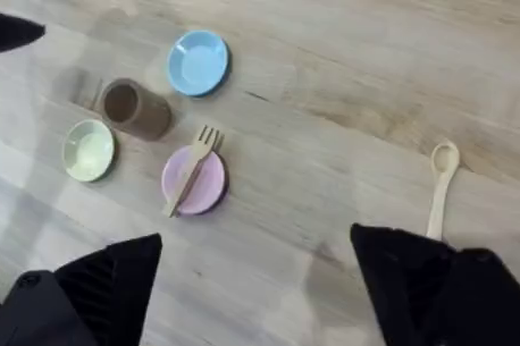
From this photo, how wide is the tan cup @ 135,109?
1) 32 millimetres 2) 86 millimetres 3) 52 millimetres 4) 141 millimetres
-> 3) 52 millimetres
Please tell me how long the tan cup @ 135,109 is.
1) 112 millimetres 2) 78 millimetres
-> 2) 78 millimetres
Tell me how far into the scene the spoon @ 445,153 sits, measured from the camera.
1) 225 millimetres 2) 397 millimetres
-> 2) 397 millimetres
